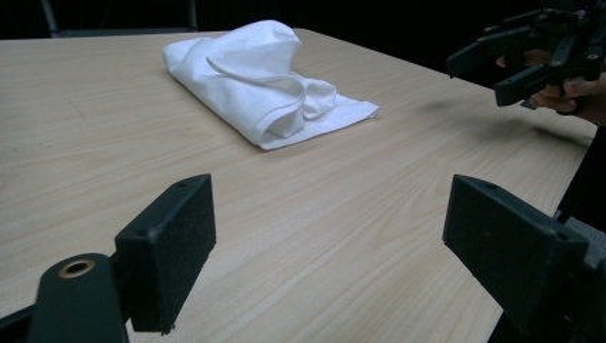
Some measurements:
Of pixel column 353, row 92 and pixel column 579, row 47, the camera is closer to pixel column 579, row 47.
The camera is separated from pixel column 318, row 129 by 29.9 cm.
Seen from the camera, of pixel column 536, row 113 and pixel column 433, row 146 the further one is pixel column 536, row 113.
As far as I can tell, pixel column 502, row 160 is 29.5 cm from the camera.
The Euclidean distance from pixel column 536, row 113 to the cloth seen at column 265, row 79 measures 37.2 cm.
In the real scene, pixel column 579, row 47 and pixel column 433, row 146 are separated by 14.3 cm, point to point.
The real-world distance between pixel column 353, row 92 and pixel column 502, row 160 is approximately 19.1 cm.
The cloth seen at column 265, row 79 sits 28.7 cm from the camera.
